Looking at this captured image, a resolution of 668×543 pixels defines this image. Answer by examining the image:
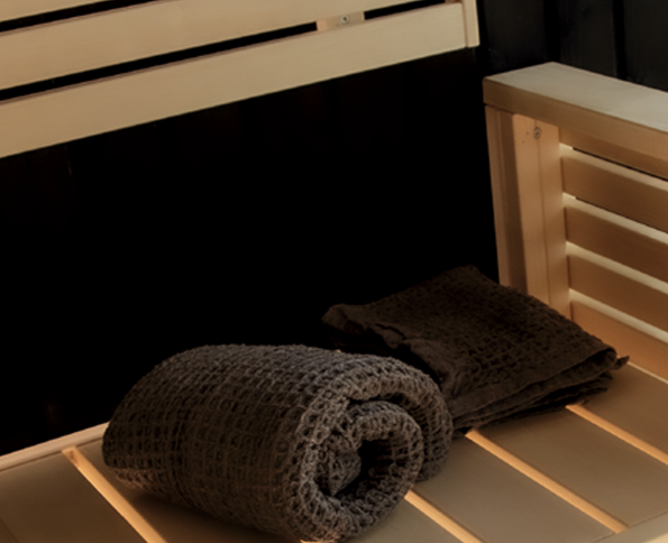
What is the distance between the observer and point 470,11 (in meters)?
1.67

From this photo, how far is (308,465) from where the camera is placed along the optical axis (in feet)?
4.07

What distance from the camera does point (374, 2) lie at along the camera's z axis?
1607 millimetres

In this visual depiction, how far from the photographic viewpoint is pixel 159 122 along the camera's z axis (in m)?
1.57

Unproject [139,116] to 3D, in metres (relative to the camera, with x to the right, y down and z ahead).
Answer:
(-0.18, -0.15, 1.53)

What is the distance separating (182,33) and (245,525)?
489 mm

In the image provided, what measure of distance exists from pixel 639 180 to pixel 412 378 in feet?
1.29

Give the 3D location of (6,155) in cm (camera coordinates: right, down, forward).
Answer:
(-30, -10, 148)

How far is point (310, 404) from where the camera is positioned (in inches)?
49.5

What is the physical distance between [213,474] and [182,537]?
87mm

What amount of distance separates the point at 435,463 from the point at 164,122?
0.45m

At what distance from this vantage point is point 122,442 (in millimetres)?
1372

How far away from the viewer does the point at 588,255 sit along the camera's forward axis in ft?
5.57

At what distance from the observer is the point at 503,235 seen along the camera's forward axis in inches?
68.4

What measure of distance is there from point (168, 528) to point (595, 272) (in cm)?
58

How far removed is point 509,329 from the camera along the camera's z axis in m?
1.52

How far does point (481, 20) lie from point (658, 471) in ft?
1.90

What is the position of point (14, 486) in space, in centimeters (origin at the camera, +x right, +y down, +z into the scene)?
(-30, 20, 148)
